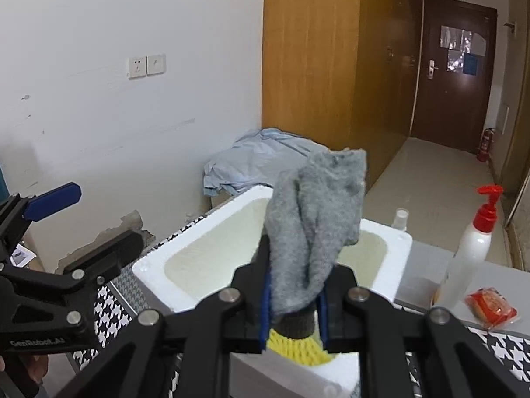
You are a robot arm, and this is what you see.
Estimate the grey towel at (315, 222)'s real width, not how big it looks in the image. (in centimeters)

3.9

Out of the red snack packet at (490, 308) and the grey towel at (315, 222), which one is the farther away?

red snack packet

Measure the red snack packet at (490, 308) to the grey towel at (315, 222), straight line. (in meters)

0.373

